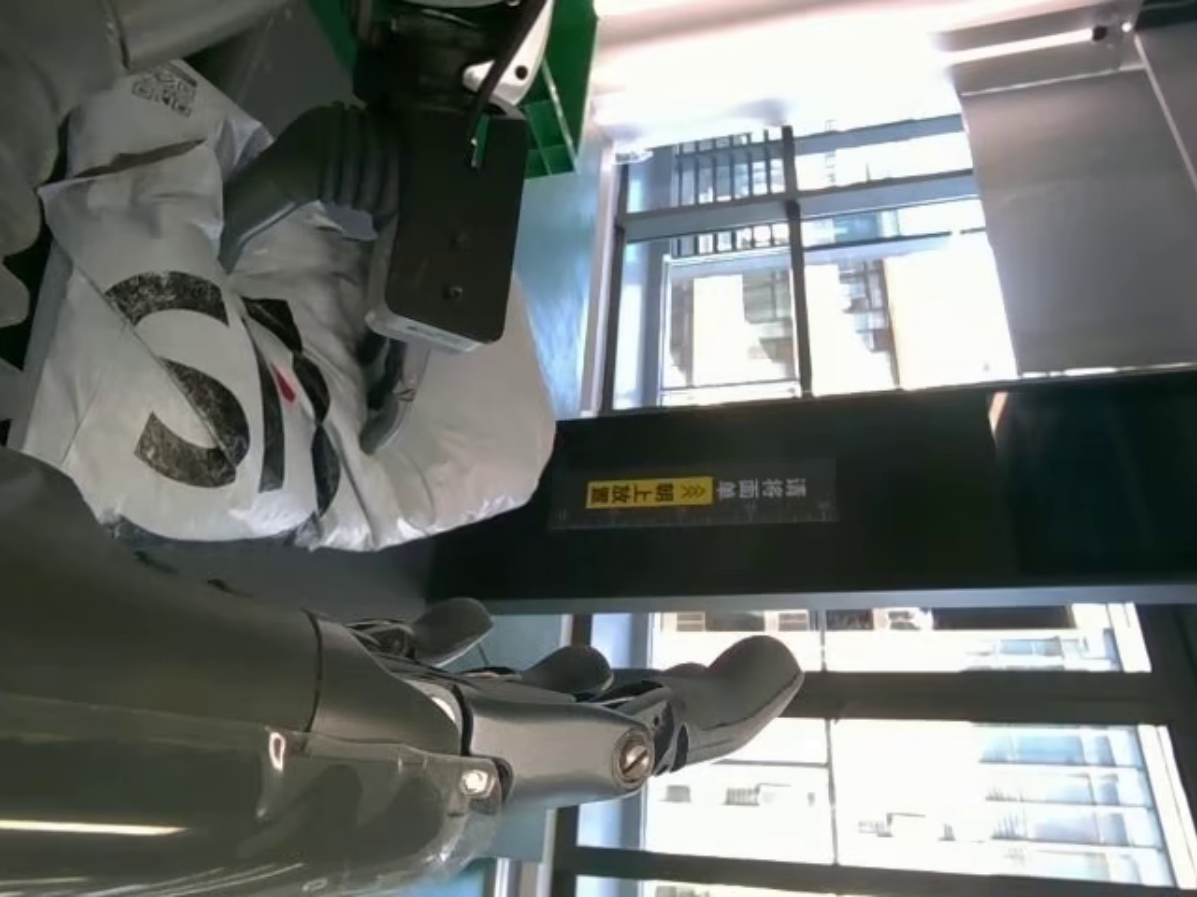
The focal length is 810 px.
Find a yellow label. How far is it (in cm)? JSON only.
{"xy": [677, 490], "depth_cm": 56.4}
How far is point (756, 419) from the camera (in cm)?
57.4
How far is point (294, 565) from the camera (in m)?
0.426
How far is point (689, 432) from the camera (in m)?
0.582
